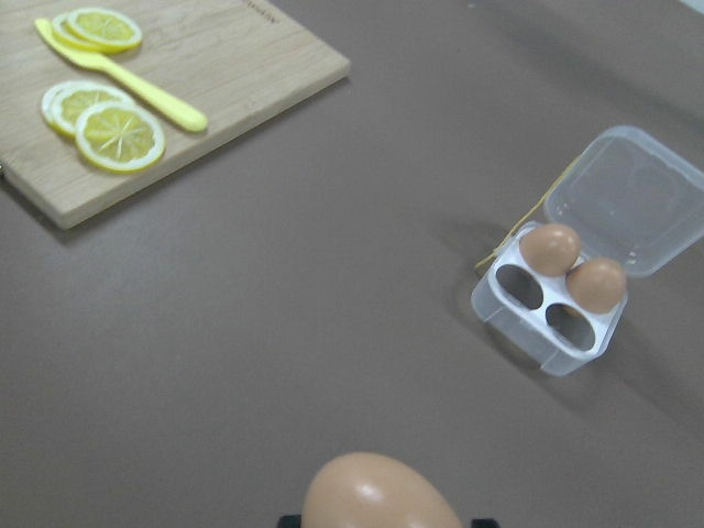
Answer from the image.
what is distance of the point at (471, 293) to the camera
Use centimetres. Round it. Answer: 41 cm
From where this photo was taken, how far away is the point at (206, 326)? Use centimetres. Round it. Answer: 33 cm
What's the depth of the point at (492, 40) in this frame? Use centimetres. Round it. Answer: 71 cm
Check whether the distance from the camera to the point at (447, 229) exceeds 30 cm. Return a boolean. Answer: true
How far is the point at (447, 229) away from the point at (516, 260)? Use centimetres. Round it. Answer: 7 cm
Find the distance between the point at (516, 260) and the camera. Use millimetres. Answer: 405 mm
